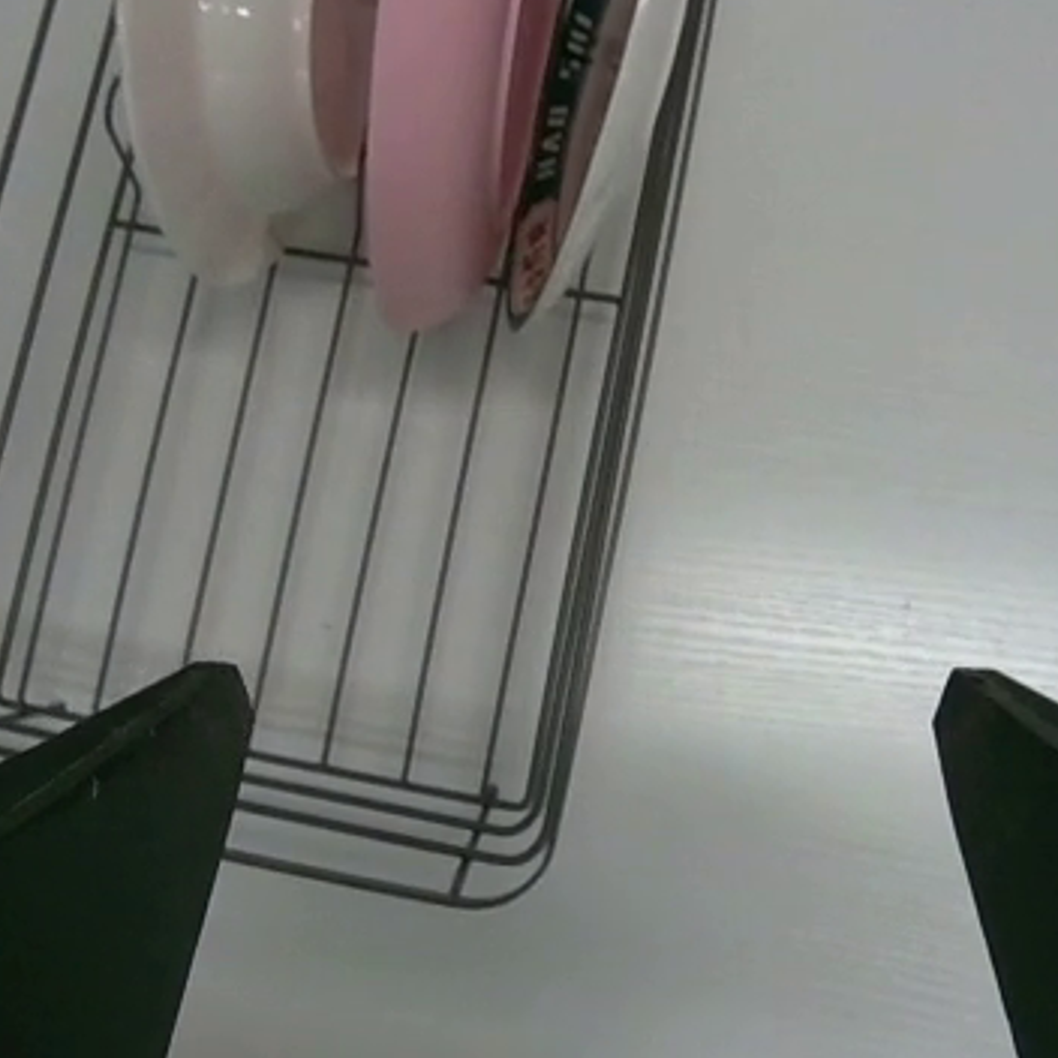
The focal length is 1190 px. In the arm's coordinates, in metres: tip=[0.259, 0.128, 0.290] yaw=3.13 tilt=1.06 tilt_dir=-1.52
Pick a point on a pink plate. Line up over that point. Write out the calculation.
Pink plate: pixel (476, 40)
Spot straight below the gripper: (673, 735)
Offset right in the image: about -0.039 m
Offset up in the image: about 0.168 m
Image right, in the arm's axes = (cos(yaw), sin(yaw)) = (cos(3.13), sin(3.13)) = (-1.000, 0.012)
Image up, in the arm's axes = (-sin(yaw), cos(yaw)) = (-0.012, -1.000)
Move = offset right * image right + offset up * image up = -0.039 * (-1.000, 0.012) + 0.168 * (-0.012, -1.000) = (0.037, -0.168) m
Target = tip + move = (0.259, 0.128) + (0.037, -0.168) = (0.296, -0.040) m
Length of the move = sqrt(0.037^2 + (-0.168)^2) = 0.172 m
Lined up to begin with (within 0.02 m)? 0.172 >= 0.02, so no
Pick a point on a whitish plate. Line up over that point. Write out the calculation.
Whitish plate: pixel (229, 25)
Spot straight below the gripper: (673, 735)
Offset right in the image: about -0.113 m
Offset up in the image: about 0.192 m
Image right, in the arm's axes = (cos(yaw), sin(yaw)) = (cos(3.13), sin(3.13)) = (-1.000, 0.012)
Image up, in the arm's axes = (-sin(yaw), cos(yaw)) = (-0.012, -1.000)
Move = offset right * image right + offset up * image up = -0.113 * (-1.000, 0.012) + 0.192 * (-0.012, -1.000) = (0.111, -0.193) m
Target = tip + move = (0.259, 0.128) + (0.111, -0.193) = (0.370, -0.065) m
Length of the move = sqrt(0.111^2 + (-0.193)^2) = 0.223 m
Lined up to begin with (within 0.02 m)? 0.223 >= 0.02, so no
